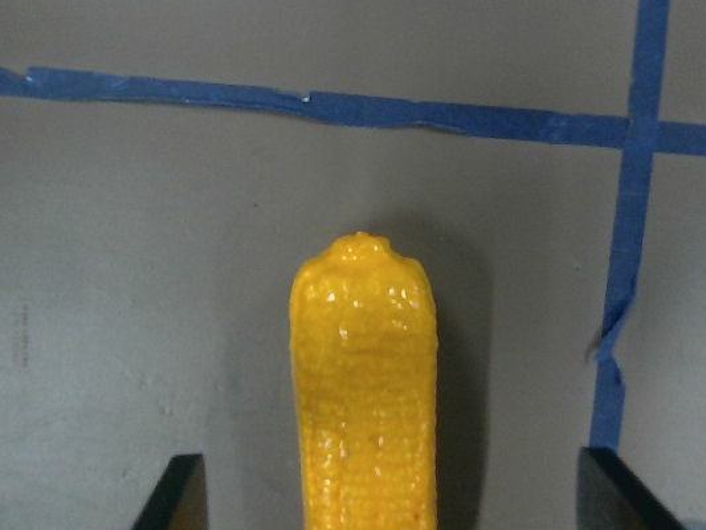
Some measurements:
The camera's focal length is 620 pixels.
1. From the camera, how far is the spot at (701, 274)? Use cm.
20.0 cm
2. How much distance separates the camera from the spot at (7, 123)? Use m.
0.191 m
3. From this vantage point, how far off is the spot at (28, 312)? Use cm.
19.9 cm
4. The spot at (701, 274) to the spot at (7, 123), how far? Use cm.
22.7 cm
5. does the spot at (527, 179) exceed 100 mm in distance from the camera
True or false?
true
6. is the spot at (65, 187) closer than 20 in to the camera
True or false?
true
